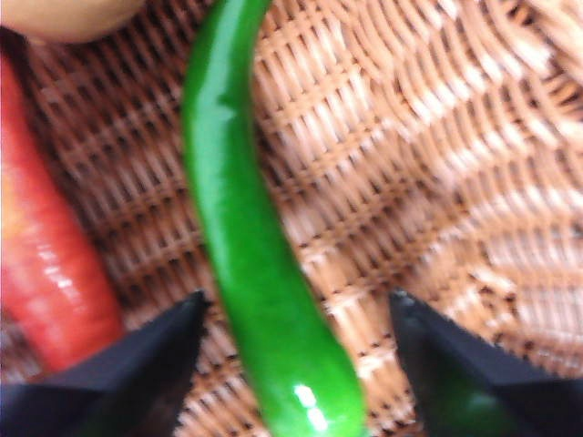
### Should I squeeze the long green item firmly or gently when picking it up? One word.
Gently

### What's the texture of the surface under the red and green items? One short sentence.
It has a woven, wicker-like texture.

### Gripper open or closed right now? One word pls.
Open

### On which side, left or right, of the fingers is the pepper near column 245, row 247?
left

